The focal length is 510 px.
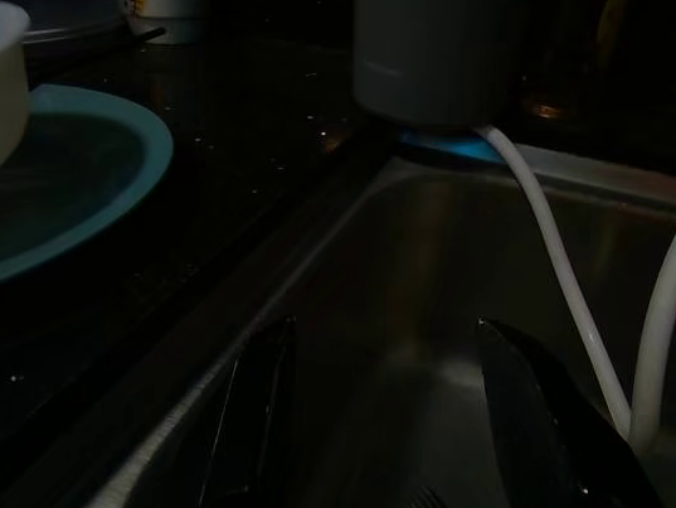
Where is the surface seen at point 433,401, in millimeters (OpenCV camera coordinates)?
(77, 118, 403)

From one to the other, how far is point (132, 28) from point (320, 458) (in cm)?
40.5

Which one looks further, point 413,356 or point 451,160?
point 413,356

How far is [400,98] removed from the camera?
0.321 m

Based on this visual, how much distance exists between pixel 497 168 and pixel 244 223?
0.201 meters

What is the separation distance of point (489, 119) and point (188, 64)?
245mm

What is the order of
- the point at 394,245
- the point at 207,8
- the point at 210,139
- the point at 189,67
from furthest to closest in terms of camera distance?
1. the point at 207,8
2. the point at 189,67
3. the point at 394,245
4. the point at 210,139

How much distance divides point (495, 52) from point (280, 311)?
20.5 centimetres

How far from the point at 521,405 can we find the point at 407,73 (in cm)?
26.4

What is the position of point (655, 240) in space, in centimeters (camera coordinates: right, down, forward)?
(20.6, -0.9, 32.3)

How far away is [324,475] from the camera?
34.2 centimetres

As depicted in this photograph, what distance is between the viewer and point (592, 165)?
0.336m

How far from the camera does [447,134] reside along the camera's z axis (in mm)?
352

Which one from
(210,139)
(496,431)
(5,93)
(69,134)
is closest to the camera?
(496,431)

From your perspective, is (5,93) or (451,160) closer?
(5,93)

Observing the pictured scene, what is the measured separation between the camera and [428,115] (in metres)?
0.322

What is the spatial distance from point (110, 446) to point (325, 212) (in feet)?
0.531

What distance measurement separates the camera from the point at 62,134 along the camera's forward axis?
0.259 metres

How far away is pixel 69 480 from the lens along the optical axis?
0.144 meters

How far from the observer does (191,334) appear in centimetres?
19.0

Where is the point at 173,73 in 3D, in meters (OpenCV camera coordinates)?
(-0.128, -0.140, 0.394)

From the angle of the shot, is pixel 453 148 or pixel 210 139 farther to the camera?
pixel 453 148

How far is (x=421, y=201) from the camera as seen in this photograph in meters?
0.345
